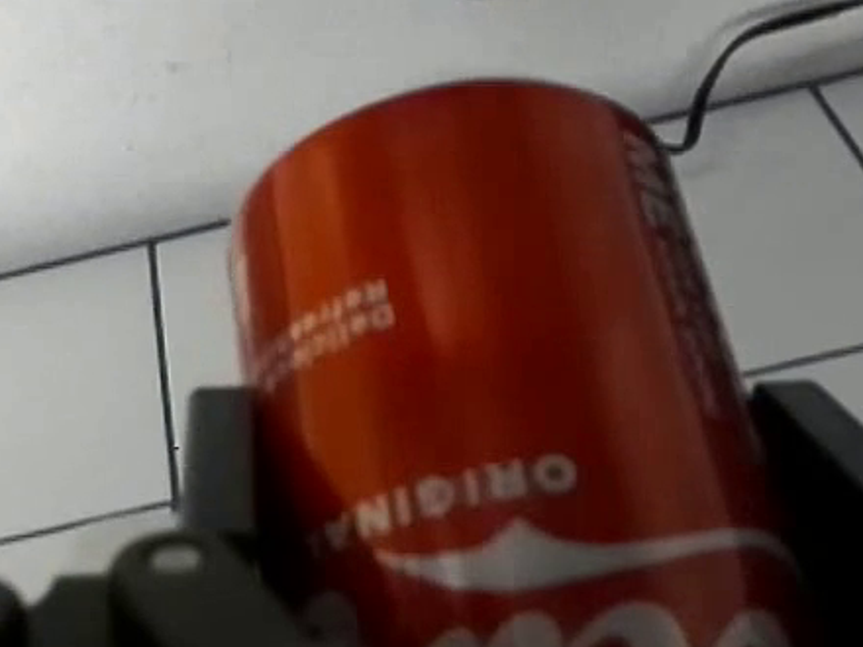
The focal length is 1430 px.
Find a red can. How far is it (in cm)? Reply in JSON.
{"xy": [507, 428], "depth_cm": 13.8}
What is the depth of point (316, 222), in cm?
16.1
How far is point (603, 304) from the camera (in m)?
0.146
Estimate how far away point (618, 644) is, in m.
0.127
